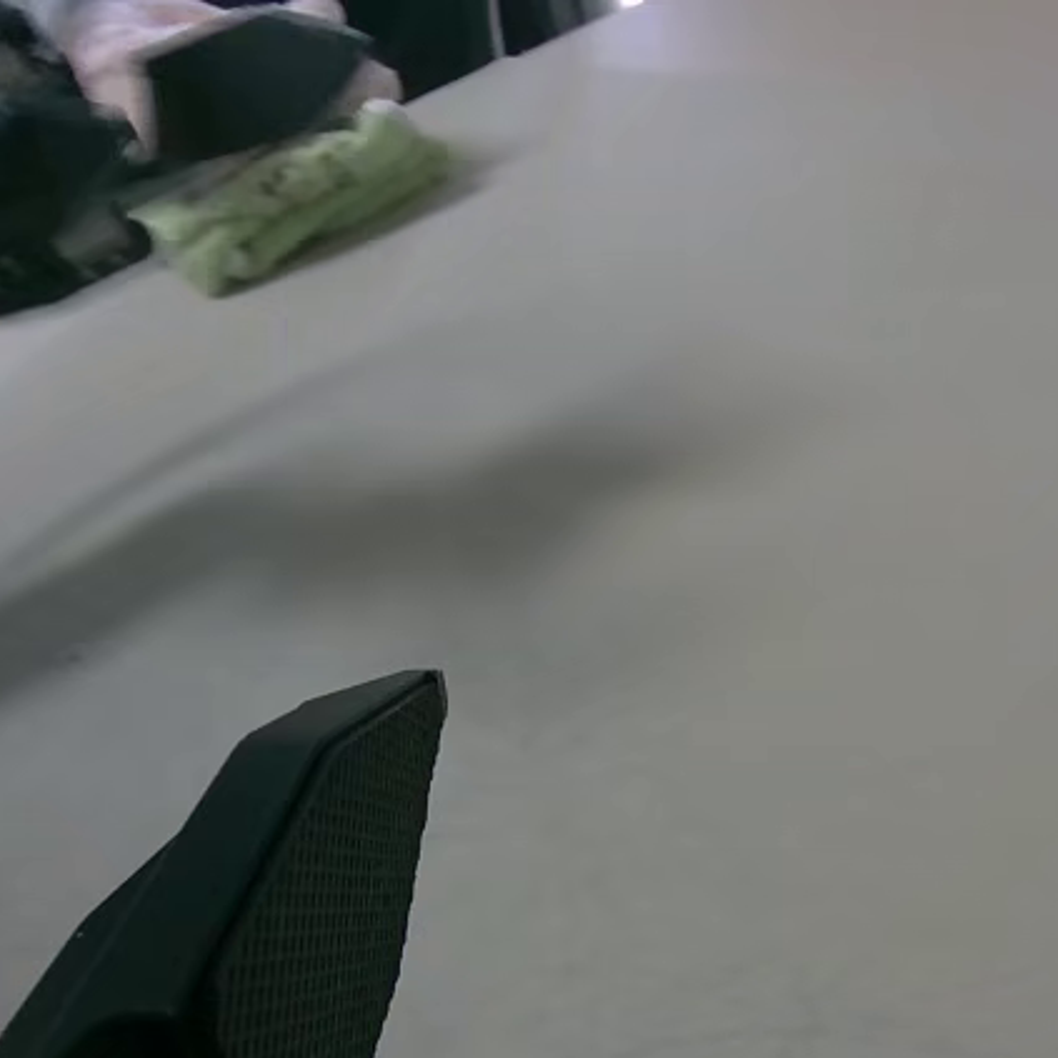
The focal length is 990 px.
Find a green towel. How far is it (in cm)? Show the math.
Position in the image: (298, 186)
Edge pixels: (168, 260), (423, 133)
Span in pixels = sqrt((423 - 168)^2 + (260 - 133)^2) = 285 px
True span: about 14.4 cm
Depth = focal length * true span / span in pixels = 990 * 14.4 / 285 = 50.0 cm
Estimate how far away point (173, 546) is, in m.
0.323
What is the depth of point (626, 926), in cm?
18.4
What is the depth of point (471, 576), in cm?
27.6
